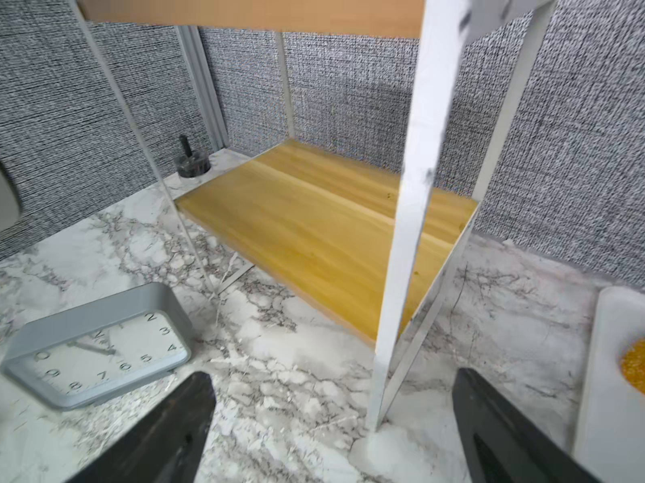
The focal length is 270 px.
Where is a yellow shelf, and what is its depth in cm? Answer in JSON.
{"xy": [324, 226], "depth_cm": 28.3}
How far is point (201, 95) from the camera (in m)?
0.761
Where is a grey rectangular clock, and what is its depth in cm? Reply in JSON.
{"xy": [98, 355], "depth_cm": 29.7}
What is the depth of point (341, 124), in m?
0.599
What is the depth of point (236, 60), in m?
0.678
